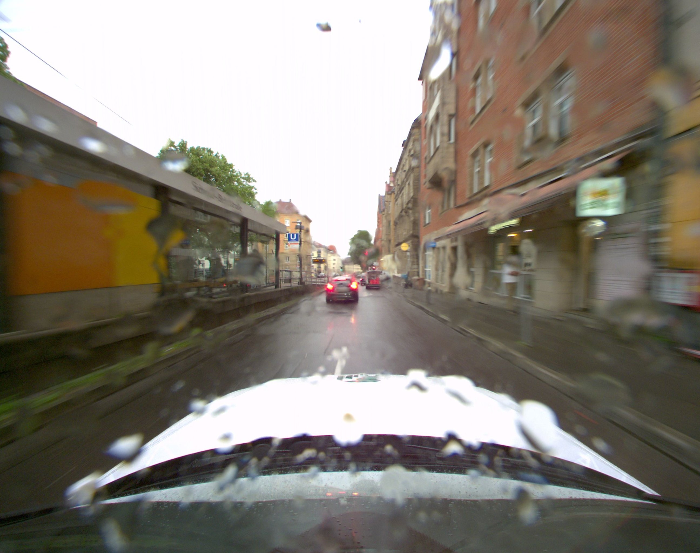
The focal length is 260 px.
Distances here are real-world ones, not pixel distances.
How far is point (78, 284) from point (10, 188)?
50.5 inches

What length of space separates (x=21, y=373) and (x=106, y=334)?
0.97 meters

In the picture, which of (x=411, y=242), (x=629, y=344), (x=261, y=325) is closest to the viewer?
(x=629, y=344)

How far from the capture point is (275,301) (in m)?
11.7

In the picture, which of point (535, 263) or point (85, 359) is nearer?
point (85, 359)

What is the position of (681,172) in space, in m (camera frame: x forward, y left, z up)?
(4.07, -5.07, 1.58)

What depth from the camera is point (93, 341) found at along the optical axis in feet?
12.0

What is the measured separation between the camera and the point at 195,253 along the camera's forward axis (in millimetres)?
6325

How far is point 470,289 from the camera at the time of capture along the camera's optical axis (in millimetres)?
12435

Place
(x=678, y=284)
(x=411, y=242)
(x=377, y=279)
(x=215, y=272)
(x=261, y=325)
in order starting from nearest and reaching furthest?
(x=678, y=284)
(x=215, y=272)
(x=261, y=325)
(x=411, y=242)
(x=377, y=279)

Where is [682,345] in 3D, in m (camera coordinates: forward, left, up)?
(3.88, -4.85, -1.04)

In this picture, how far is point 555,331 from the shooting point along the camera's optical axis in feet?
19.2

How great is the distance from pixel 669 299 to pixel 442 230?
42.0 feet

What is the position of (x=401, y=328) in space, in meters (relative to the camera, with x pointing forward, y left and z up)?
(7.60, -1.35, -1.54)

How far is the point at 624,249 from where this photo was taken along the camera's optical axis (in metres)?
5.05

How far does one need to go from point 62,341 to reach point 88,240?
1.37 m

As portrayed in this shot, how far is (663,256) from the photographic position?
170 inches

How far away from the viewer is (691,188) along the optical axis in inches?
156

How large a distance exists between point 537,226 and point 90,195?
974 cm

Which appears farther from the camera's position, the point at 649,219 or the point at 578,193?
the point at 578,193

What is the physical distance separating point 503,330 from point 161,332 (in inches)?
284

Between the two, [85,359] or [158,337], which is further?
[158,337]

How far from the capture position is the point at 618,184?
17.0 feet
